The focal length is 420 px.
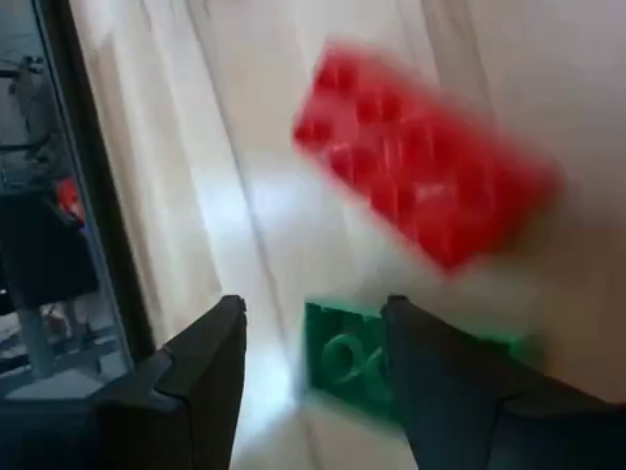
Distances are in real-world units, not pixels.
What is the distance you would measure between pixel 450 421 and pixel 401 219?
5.3 centimetres

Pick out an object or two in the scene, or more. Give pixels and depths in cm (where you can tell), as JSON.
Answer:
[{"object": "red block", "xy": [420, 158], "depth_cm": 10.8}, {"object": "green block", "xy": [350, 368]}]

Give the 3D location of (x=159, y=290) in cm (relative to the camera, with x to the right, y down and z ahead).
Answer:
(-9.6, 3.5, 25.7)

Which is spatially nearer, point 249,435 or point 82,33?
point 249,435

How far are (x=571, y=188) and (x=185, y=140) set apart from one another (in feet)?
0.544

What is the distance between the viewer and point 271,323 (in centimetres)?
18.6

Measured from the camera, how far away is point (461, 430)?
0.069 m

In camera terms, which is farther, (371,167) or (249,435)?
(249,435)

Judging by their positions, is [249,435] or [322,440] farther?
[249,435]

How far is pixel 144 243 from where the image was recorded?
0.261 metres

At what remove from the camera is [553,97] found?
0.101 metres

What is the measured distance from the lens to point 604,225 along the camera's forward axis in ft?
0.324

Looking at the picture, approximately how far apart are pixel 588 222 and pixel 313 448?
0.461 feet

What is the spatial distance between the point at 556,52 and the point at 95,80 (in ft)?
0.874

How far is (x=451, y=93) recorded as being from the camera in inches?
4.55

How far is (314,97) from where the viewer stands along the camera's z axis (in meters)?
0.127

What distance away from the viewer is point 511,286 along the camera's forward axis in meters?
0.114

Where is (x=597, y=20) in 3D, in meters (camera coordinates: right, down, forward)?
(0.059, -0.045, 0.093)
